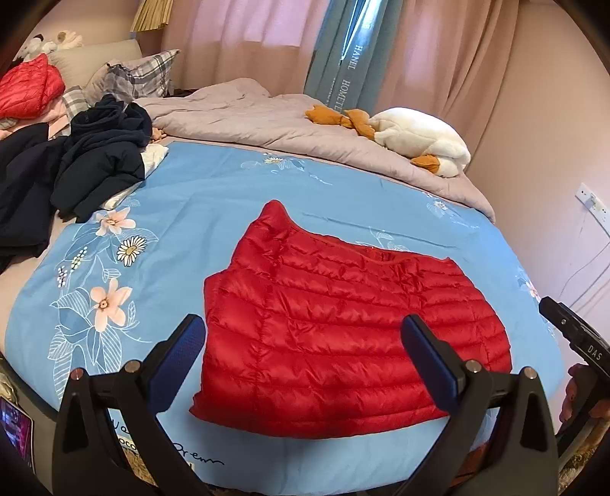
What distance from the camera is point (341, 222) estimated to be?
1.625ft

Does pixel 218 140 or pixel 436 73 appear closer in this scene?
pixel 218 140

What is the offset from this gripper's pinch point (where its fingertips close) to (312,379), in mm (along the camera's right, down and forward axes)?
(6, 72, 42)

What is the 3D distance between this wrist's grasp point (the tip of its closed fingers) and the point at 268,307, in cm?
9.1

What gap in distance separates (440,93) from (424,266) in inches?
57.15

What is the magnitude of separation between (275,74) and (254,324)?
1.47 meters

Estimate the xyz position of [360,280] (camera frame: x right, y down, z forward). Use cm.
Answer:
(6.7, 3.7, 27.5)

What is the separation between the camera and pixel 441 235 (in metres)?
0.58

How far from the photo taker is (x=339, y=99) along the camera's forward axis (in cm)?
123.7

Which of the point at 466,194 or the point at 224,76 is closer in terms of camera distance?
the point at 466,194

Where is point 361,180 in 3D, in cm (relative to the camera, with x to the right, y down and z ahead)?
(17.3, -21.4, 68.7)

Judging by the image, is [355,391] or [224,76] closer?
[355,391]

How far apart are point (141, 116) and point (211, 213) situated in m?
0.54

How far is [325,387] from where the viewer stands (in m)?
0.17

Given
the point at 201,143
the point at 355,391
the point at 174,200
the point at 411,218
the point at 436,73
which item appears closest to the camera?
the point at 355,391

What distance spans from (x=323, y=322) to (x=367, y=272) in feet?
0.34

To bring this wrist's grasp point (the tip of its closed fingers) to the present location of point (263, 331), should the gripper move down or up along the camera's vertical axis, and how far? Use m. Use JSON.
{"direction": "down", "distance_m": 0.036}

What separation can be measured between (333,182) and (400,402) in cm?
56.5

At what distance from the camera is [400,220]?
56.7 cm

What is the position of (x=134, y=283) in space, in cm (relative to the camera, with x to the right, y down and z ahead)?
(-25.5, 5.0, 27.8)

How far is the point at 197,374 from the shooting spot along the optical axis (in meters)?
0.22

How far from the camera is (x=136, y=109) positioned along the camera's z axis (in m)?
0.55

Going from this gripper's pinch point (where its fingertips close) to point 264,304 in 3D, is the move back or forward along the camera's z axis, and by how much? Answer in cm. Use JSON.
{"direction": "forward", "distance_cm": 8.2}

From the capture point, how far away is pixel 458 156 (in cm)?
77.4

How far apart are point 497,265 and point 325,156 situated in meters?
0.67

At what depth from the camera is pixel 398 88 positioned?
1.11 m

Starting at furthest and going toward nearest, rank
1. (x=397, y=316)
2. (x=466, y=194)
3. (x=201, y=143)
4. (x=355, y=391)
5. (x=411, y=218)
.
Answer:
(x=466, y=194) → (x=201, y=143) → (x=411, y=218) → (x=397, y=316) → (x=355, y=391)
